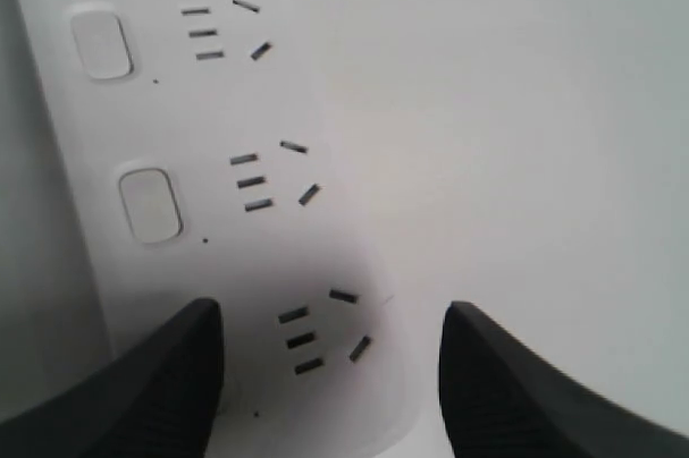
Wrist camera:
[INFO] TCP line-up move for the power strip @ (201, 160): 0.033 m left and 0.037 m up
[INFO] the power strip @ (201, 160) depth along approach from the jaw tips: 0.038 m
